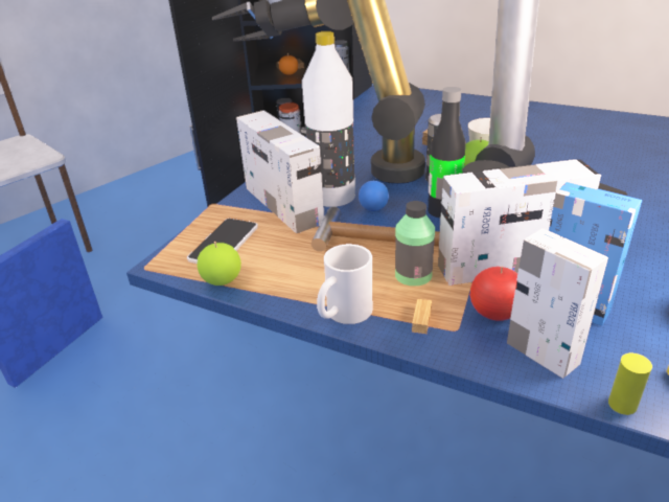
The box at (499, 214) is at a depth of 85.4 centimeters.
Between the cylinder at (629, 383) and the block at (421, 316), the nearer to the camera turns out to be the cylinder.
The camera depth at the mug at (347, 284) is 80.7 centimeters.
From where the picture was taken, point (294, 140) is about 101.7 centimeters away.
